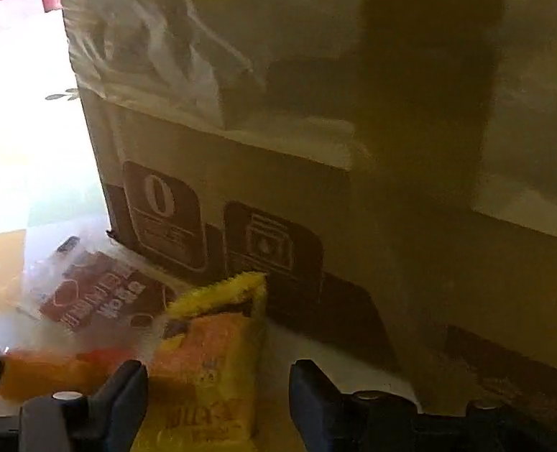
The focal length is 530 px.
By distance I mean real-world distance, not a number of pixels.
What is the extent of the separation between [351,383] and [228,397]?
5.5 centimetres

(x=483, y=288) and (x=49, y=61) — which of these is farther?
(x=49, y=61)

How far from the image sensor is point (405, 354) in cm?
16.3

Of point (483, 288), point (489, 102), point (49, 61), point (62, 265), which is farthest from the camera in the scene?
point (49, 61)

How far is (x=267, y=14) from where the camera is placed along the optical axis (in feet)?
0.40

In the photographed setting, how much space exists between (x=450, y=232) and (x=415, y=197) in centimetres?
1.2

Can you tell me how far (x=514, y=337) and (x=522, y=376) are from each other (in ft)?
0.05

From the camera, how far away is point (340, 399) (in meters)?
0.10

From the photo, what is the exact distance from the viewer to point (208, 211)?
0.18 metres

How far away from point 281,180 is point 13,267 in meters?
0.14

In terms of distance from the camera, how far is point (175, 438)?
0.464 feet

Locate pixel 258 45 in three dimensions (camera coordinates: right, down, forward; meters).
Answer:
(-0.004, -0.045, 0.128)

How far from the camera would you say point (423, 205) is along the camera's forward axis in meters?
0.12

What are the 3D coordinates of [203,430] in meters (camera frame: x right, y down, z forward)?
(-0.020, 0.057, 0.140)

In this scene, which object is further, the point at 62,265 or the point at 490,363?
the point at 62,265

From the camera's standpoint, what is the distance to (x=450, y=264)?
0.429ft

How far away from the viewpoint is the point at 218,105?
0.15 meters

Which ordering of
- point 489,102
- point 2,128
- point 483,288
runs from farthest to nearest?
point 2,128, point 483,288, point 489,102

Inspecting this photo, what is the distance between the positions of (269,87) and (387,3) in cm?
4.1

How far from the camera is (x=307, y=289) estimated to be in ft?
0.57

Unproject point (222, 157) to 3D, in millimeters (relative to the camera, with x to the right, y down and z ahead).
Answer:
(-17, -20, 159)

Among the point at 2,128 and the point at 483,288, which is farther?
the point at 2,128

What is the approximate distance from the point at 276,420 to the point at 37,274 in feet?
0.40
